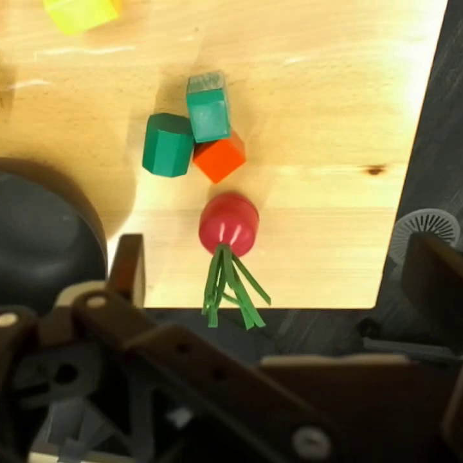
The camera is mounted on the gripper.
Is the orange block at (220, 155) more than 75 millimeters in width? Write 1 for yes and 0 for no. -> 0
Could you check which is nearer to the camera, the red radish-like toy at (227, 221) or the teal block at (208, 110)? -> The teal block.
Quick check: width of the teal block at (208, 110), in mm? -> 31 millimeters.
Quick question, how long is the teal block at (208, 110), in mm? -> 51 millimeters.
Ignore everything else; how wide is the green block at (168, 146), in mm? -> 41 millimeters.
